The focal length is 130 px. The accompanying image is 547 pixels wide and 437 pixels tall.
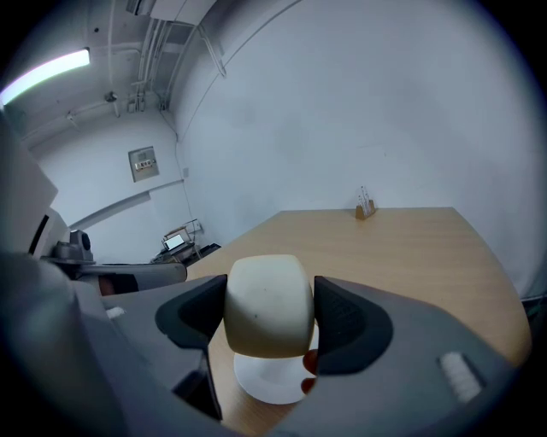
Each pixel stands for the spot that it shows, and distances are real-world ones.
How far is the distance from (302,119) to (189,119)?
1636 mm

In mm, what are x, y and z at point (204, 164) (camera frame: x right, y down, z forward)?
(-817, -625, 1403)

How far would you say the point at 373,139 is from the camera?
0.428 metres

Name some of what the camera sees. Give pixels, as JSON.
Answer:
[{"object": "cream cup", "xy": [267, 294]}, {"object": "white saucer", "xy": [272, 383]}]

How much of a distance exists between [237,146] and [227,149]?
5.60 inches

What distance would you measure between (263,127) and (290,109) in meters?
0.215

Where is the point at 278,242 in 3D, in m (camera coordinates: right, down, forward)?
(0.024, 0.110, 0.522)

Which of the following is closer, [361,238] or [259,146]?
[361,238]

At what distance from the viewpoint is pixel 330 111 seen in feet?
1.586

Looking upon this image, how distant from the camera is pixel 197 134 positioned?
130.0 cm

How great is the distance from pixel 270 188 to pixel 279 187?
83 mm

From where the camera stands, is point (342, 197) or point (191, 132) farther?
point (191, 132)

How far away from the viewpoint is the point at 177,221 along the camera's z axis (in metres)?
1.935

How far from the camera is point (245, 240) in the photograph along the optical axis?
2.059 feet

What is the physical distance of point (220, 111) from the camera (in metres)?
0.921

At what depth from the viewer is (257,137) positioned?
0.805 metres

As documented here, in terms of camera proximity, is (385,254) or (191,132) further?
(191,132)

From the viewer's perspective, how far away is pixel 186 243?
1701mm
